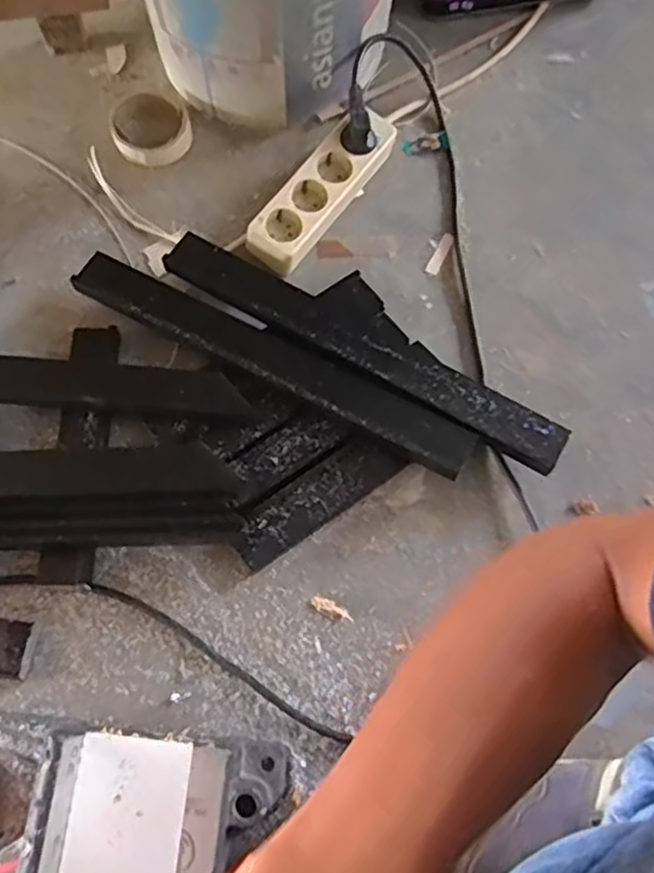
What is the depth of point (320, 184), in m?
0.73
